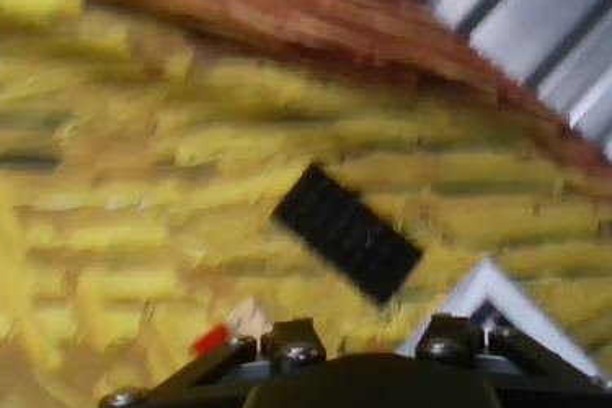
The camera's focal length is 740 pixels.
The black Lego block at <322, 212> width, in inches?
1.1

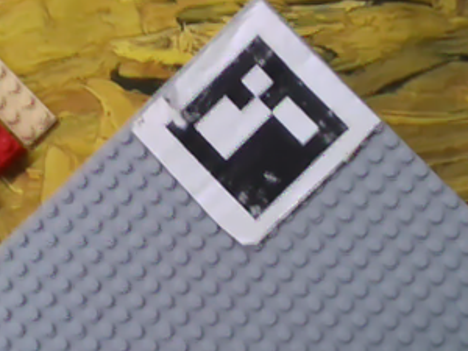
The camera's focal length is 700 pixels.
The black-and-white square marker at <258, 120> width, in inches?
2.8

